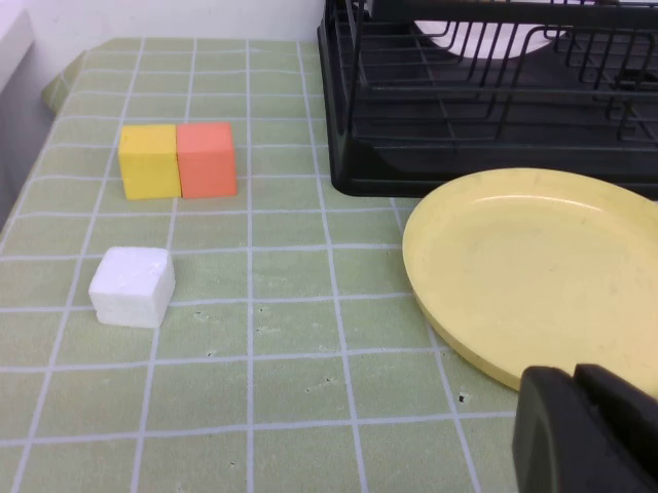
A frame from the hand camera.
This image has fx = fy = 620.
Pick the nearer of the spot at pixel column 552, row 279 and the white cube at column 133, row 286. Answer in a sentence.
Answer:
Out of the spot at pixel column 552, row 279 and the white cube at column 133, row 286, closest to the camera is the white cube at column 133, row 286.
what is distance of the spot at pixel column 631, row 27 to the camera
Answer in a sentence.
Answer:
The z-distance from the camera to the spot at pixel column 631, row 27 is 35.9 centimeters.
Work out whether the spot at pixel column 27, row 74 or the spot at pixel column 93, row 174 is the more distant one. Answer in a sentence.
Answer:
Of the two, the spot at pixel column 27, row 74 and the spot at pixel column 93, row 174, the farther is the spot at pixel column 27, row 74.
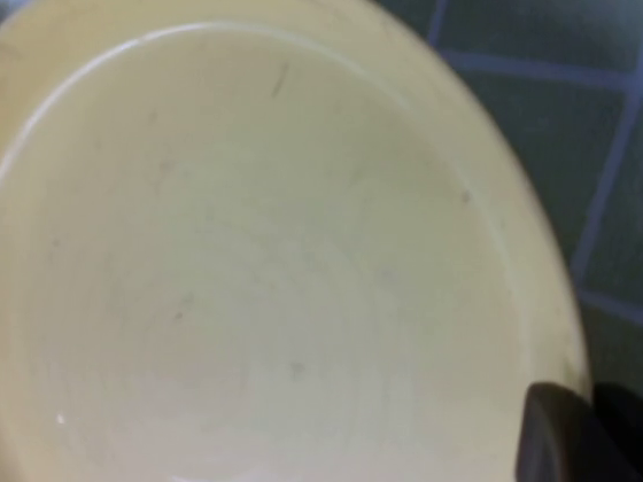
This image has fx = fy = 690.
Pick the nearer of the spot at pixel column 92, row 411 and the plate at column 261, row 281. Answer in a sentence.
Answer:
Out of the spot at pixel column 92, row 411 and the plate at column 261, row 281, closest to the camera is the plate at column 261, row 281.
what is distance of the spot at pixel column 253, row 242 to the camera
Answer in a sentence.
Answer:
The z-distance from the camera to the spot at pixel column 253, row 242 is 15.9 centimeters.
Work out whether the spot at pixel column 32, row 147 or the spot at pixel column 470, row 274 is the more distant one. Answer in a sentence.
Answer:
Of the two, the spot at pixel column 32, row 147 and the spot at pixel column 470, row 274, the farther is the spot at pixel column 32, row 147.
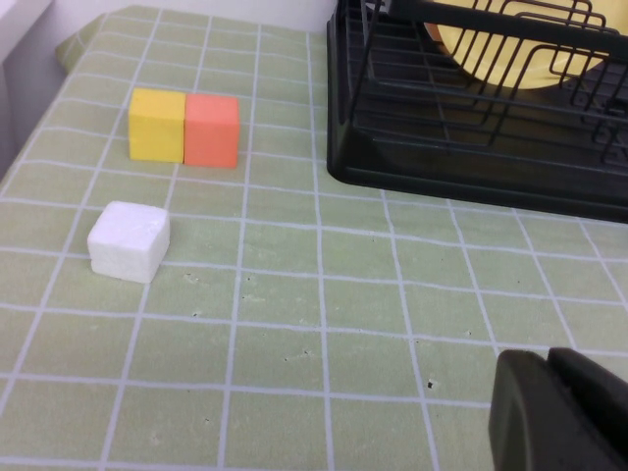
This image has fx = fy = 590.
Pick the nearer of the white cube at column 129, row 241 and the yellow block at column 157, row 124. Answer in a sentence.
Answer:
Out of the white cube at column 129, row 241 and the yellow block at column 157, row 124, closest to the camera is the white cube.
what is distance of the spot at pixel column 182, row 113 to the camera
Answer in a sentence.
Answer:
The z-distance from the camera to the spot at pixel column 182, row 113 is 40.3 centimeters.
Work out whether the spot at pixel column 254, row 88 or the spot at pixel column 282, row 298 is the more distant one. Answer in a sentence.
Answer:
Of the two, the spot at pixel column 254, row 88 and the spot at pixel column 282, row 298, the farther is the spot at pixel column 254, row 88.
